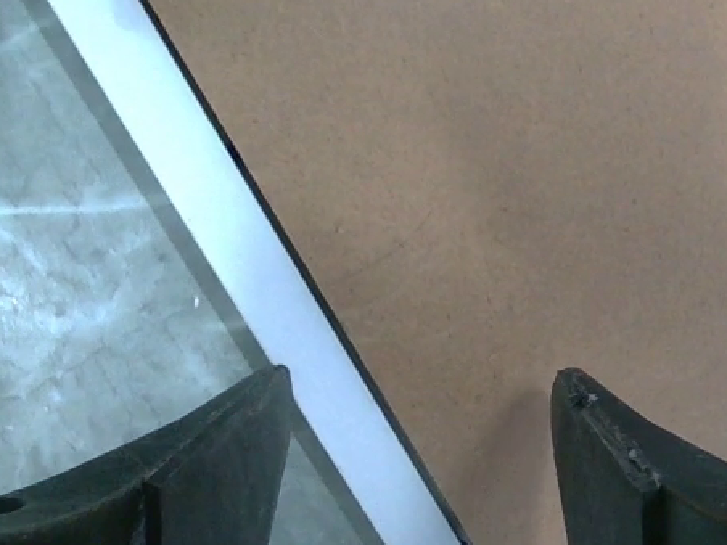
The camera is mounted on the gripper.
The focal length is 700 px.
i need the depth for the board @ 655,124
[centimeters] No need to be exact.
Approximately 16cm.
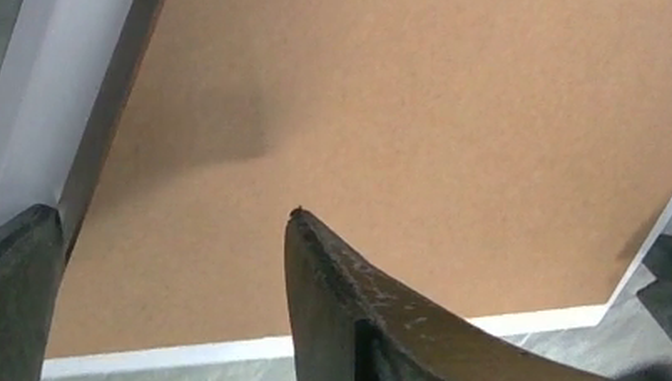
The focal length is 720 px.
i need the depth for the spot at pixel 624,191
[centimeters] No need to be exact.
Approximately 35cm.
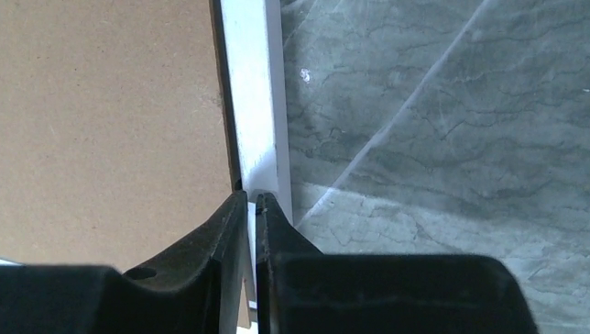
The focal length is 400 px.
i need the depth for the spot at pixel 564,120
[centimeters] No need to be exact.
Approximately 13cm.
